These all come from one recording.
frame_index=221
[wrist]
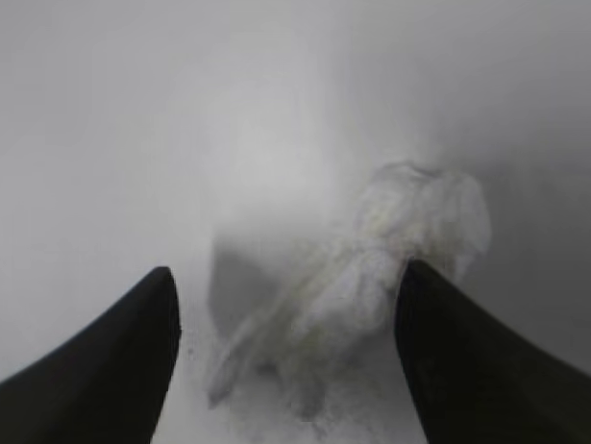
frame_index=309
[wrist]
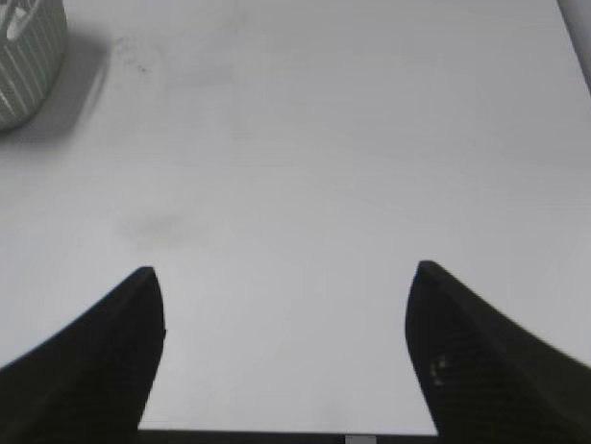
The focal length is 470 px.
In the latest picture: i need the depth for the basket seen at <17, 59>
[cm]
~36.5 cm
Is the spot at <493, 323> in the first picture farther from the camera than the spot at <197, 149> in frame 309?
No
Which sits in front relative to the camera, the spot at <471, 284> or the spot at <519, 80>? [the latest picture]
The spot at <471, 284>
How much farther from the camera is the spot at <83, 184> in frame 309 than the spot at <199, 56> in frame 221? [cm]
26.4 cm
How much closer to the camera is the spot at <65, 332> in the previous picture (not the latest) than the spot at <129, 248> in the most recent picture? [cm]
20.9 cm
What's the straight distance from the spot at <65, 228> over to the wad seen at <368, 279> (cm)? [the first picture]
~8.9 cm
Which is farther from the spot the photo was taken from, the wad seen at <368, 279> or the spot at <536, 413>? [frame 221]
The wad seen at <368, 279>
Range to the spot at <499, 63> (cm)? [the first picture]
~10.7 cm
